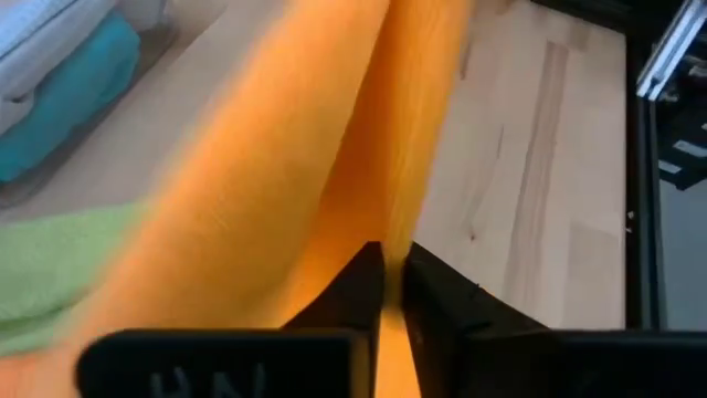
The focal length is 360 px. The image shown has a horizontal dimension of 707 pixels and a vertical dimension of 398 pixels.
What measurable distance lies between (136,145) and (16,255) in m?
0.105

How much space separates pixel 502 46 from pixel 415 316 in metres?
0.398

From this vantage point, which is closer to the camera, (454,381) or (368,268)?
(454,381)

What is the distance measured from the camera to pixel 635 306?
266 mm

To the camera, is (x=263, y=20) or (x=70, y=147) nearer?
(x=70, y=147)

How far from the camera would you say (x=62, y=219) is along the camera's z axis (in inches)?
9.34

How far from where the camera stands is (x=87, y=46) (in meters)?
0.254

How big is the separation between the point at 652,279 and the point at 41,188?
46.3 centimetres

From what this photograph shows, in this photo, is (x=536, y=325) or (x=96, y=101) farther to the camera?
(x=96, y=101)

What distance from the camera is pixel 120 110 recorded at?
0.293 m

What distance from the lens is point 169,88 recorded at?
0.309 meters

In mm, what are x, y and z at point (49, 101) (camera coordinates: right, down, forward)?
(-208, -69, 239)

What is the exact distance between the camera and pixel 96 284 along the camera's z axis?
22.1cm

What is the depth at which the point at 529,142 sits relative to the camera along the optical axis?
332mm

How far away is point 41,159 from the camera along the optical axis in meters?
0.248

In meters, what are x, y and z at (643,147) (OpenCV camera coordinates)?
(0.280, -0.054, 0.346)

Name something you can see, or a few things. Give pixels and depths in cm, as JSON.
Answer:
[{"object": "pale grey-blue towel", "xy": [50, 27], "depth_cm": 23.0}]

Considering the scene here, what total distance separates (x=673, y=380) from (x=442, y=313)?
0.035m
